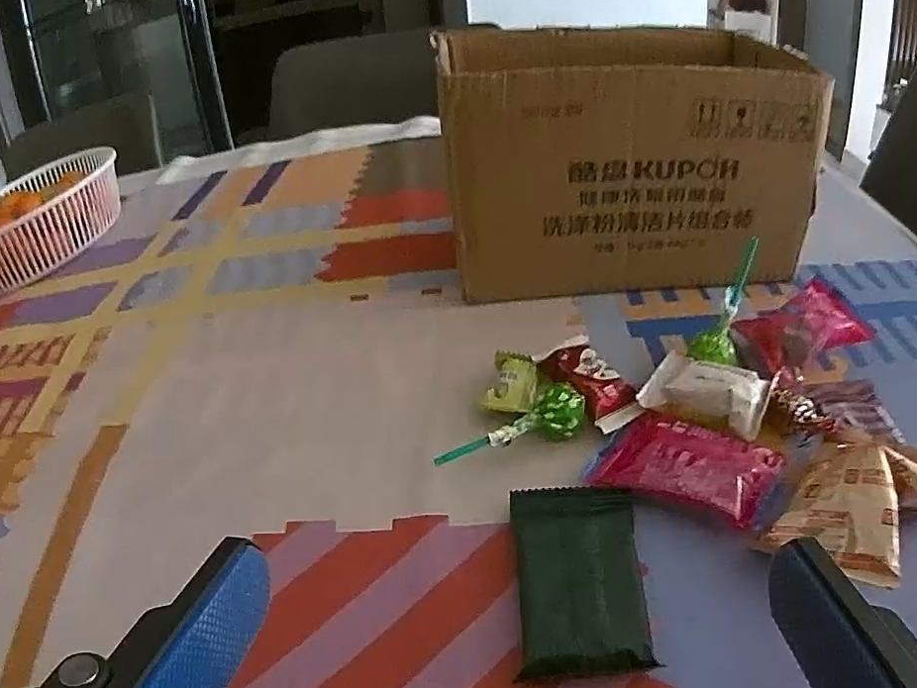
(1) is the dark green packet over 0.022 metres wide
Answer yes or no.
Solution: yes
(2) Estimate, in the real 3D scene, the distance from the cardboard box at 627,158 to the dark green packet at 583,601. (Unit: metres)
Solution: 0.237 metres
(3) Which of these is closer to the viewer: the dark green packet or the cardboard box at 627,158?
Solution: the dark green packet
